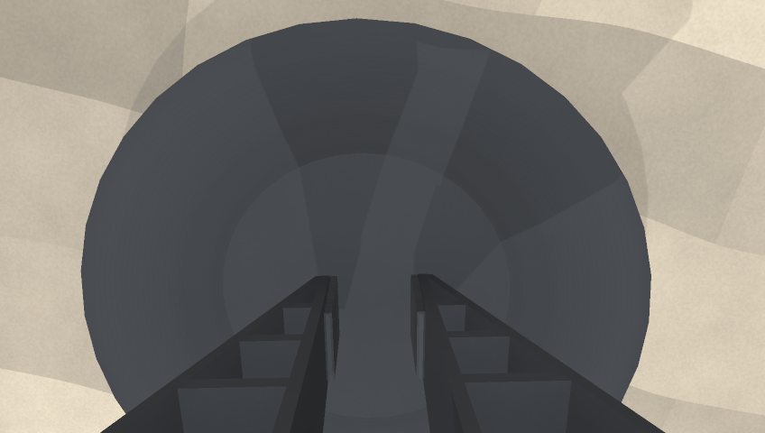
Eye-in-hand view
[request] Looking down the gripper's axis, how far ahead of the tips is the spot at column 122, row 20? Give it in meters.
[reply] 0.014m.
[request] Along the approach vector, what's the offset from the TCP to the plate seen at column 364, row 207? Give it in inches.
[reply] 0.2in.
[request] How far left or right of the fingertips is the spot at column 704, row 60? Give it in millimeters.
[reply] 82mm to the right.
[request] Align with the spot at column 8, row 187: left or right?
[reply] Left.
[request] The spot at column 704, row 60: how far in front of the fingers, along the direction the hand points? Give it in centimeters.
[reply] 0.6cm.
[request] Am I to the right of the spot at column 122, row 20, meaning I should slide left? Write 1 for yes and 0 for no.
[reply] 1
